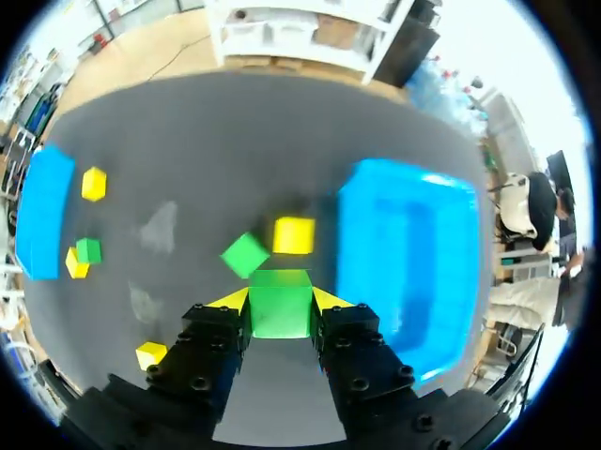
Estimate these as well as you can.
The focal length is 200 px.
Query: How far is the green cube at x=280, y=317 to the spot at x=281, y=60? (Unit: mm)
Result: A straight line from the green cube at x=280, y=317 to the spot at x=281, y=60 would be 1527 millimeters long.
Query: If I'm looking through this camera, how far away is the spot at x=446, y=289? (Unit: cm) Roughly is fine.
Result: Along the camera's viewing axis, the spot at x=446, y=289 is 18 centimeters out.
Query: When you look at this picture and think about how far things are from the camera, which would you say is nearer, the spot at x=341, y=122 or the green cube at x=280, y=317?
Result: From the camera's viewpoint, the closer of the spot at x=341, y=122 and the green cube at x=280, y=317 is the green cube at x=280, y=317.
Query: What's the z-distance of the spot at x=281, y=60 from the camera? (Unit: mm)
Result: The depth of the spot at x=281, y=60 is 1074 millimeters.
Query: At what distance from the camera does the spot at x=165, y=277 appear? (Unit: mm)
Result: In camera coordinates, the spot at x=165, y=277 has a depth of 188 millimeters.
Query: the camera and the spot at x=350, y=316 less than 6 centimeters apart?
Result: No
